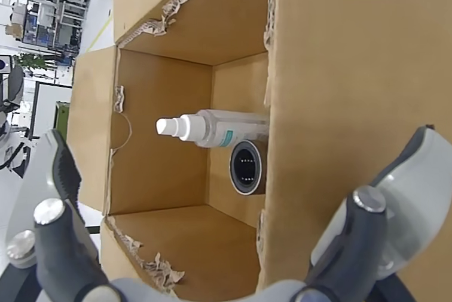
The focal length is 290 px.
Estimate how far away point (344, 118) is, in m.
0.117
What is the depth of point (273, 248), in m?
0.114
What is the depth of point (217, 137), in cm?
28.7
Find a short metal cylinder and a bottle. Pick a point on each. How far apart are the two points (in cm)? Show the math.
Short metal cylinder: at (248, 169), depth ~ 29.8 cm
Bottle: at (208, 127), depth ~ 28.3 cm
Gap across the image ~ 6.1 cm
Depth gap = 29.8 - 28.3 = 1.5 cm
Straight-line distance = sqrt(gap across the image**2 + depth gap**2) = sqrt(6.1**2 + 1.5**2) = 6.3 cm
